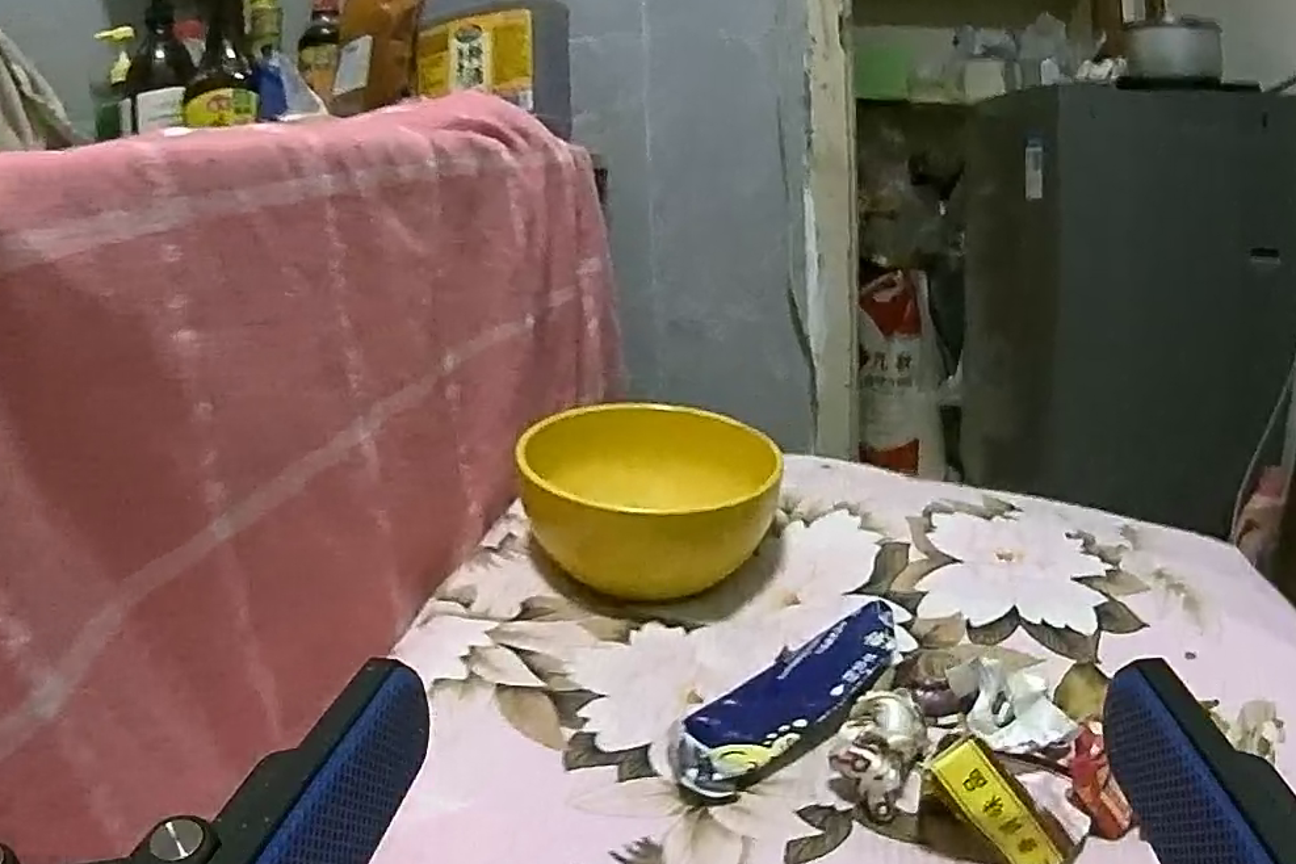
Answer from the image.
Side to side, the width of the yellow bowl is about 11.9 centimetres.
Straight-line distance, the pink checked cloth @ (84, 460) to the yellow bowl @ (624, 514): 22.5 centimetres.
